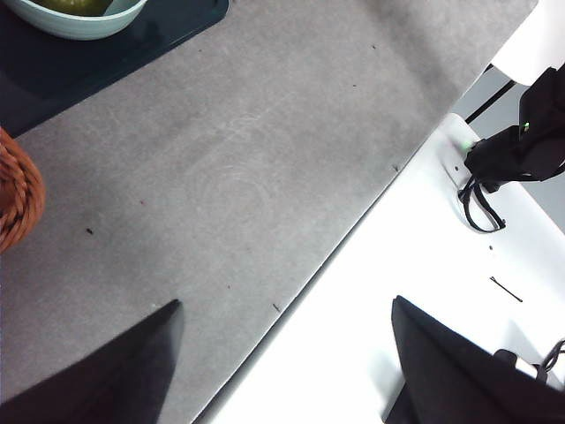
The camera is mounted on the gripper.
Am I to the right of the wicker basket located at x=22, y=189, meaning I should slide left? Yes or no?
yes

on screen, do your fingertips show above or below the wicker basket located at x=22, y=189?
below

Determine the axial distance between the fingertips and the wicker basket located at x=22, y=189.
12 centimeters

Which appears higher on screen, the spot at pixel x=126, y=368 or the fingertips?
the fingertips

